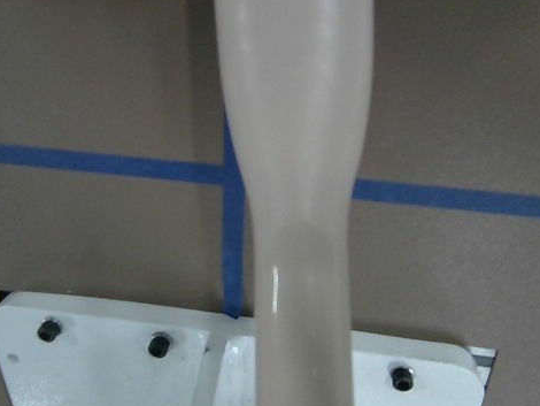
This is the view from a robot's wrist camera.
The distance between the lens and the surface at (229, 61) is 13.5 centimetres.
Relative to the camera, the surface at (68, 273) sits at a depth of 27.4 centimetres.
The estimated depth of the surface at (515, 262) from the camera is 23.6 centimetres.
Along the camera's viewing axis, the surface at (380, 84) is 20.6 centimetres out.
From the surface at (486, 79) to the surface at (380, 84) it is 3.8 centimetres.
Between the surface at (147, 175) and the surface at (486, 79), the lens is nearest to the surface at (486, 79).
